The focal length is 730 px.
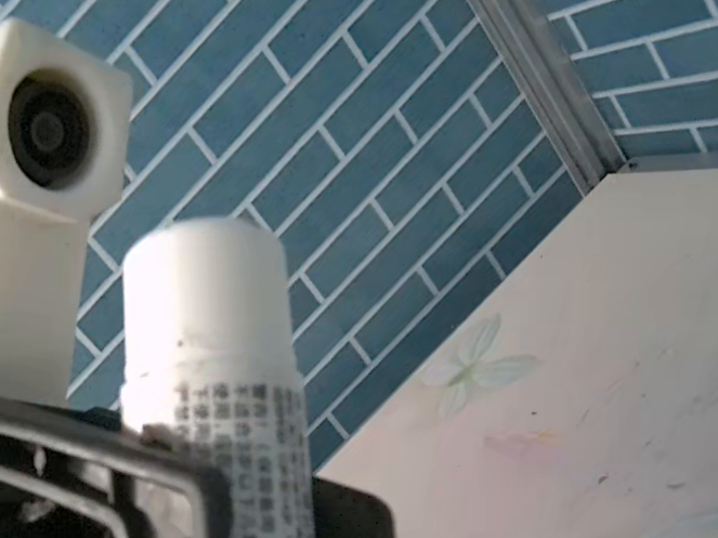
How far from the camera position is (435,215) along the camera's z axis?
2.630 ft

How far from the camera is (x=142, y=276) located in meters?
0.099

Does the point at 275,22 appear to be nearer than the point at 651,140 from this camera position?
Yes

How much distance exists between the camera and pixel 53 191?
15.2 cm

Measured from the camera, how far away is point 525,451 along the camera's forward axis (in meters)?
0.570

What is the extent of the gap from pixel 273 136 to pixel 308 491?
64.0cm

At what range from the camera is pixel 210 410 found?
90 mm

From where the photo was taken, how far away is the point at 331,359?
2.506ft

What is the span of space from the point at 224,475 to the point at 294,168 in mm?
660

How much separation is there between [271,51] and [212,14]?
60 millimetres

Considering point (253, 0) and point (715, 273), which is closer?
point (715, 273)

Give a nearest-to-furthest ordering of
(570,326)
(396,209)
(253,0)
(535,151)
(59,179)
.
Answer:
(59,179) < (570,326) < (253,0) < (396,209) < (535,151)

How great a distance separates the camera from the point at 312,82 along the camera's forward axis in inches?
28.75

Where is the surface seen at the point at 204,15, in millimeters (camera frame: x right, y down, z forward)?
(-138, -201, 680)

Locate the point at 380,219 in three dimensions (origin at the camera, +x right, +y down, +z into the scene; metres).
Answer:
(0.014, -0.040, 0.774)

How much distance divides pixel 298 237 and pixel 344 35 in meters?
0.168

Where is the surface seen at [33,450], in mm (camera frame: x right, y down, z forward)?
(-46, 23, 96)

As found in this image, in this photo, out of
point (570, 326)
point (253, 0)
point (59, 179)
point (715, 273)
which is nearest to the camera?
point (59, 179)

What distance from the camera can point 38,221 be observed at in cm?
15.9

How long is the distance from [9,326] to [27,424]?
0.236ft

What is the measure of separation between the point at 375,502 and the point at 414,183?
694 mm

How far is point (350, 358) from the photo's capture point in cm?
77.3

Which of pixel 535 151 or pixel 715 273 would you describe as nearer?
pixel 715 273
